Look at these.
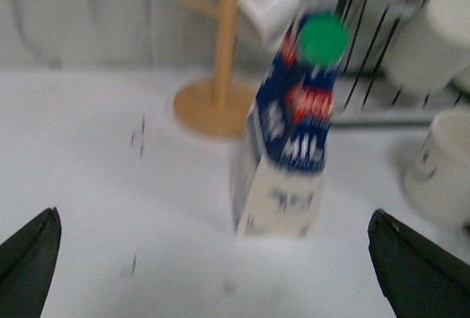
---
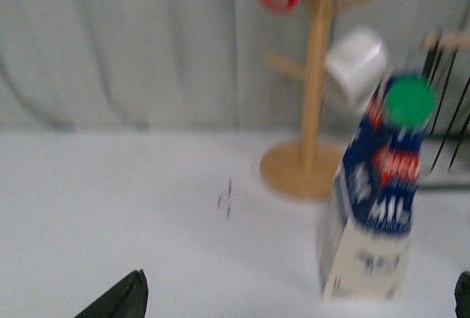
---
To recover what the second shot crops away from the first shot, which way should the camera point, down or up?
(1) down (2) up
1
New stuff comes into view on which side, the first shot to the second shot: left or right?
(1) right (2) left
2
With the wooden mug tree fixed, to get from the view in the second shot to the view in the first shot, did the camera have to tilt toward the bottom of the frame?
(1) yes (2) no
1
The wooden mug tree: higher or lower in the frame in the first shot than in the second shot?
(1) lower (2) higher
2
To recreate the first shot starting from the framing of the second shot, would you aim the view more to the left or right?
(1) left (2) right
2
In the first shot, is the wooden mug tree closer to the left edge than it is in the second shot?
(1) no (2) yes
2
